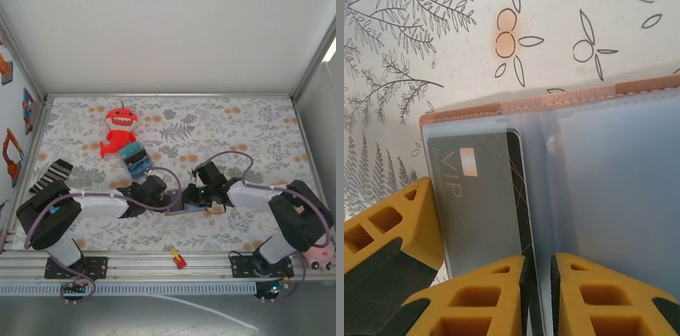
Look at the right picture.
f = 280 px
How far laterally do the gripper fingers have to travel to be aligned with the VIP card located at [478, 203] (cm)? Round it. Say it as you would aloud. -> Left by two centimetres
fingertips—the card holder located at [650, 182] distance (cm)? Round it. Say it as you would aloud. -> Five centimetres
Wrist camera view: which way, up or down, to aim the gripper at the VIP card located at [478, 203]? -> Up
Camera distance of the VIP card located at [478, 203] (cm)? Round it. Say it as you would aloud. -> Ten centimetres
